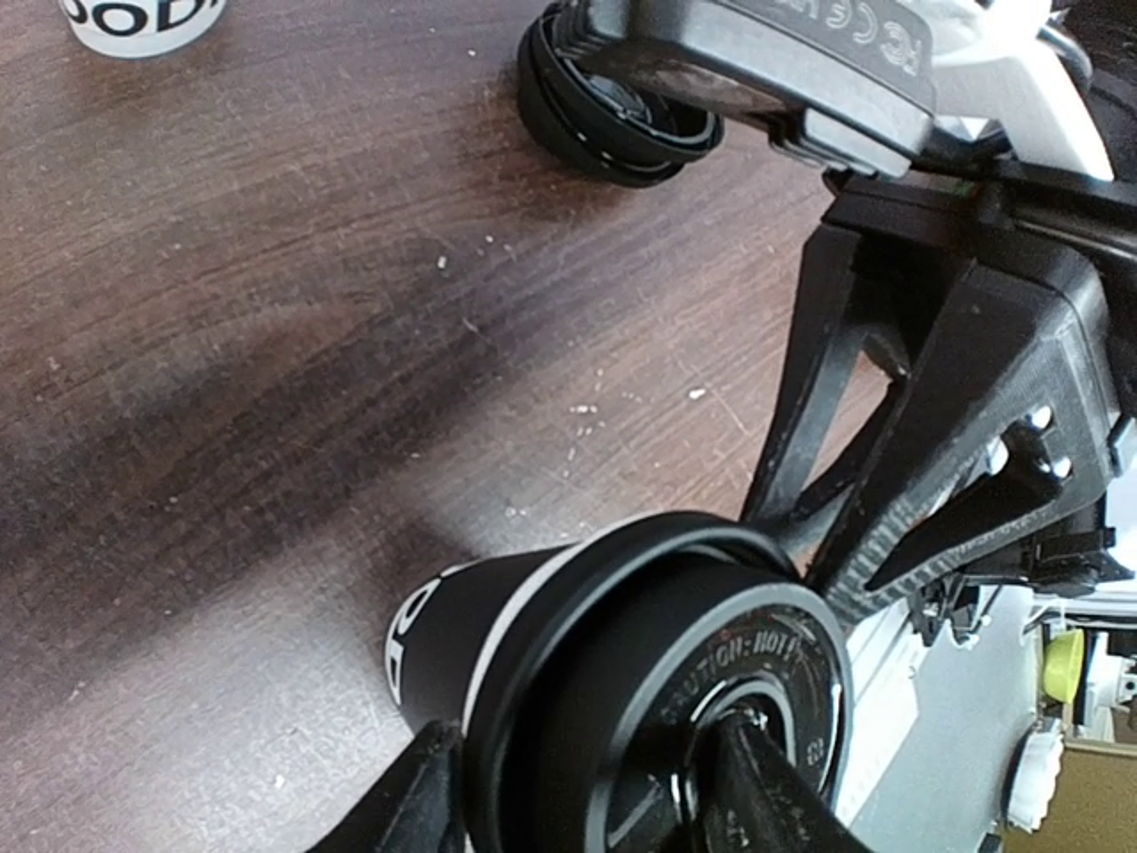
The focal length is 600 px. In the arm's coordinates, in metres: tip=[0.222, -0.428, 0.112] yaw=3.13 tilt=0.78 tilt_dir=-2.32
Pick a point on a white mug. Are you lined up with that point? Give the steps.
White mug: pixel (155, 27)
Spot straight below the gripper: (590, 754)
Gap right in the image ~ -0.111 m
Gap up in the image ~ 0.186 m
Image right, in the arm's axes = (cos(yaw), sin(yaw)) = (cos(3.13), sin(3.13)) = (-1.000, 0.012)
Image up, in the arm's axes = (-sin(yaw), cos(yaw)) = (-0.012, -1.000)
Move = gap right * image right + gap up * image up = -0.111 * (-1.000, 0.012) + 0.186 * (-0.012, -1.000) = (0.109, -0.187) m
New position = tip + move = (0.222, -0.428) + (0.109, -0.187) = (0.331, -0.615) m
Distance to move = sqrt(0.109**2 + (-0.187)**2) = 0.216 m
Lined up (within 0.02 m)? 0.216 >= 0.02, so no
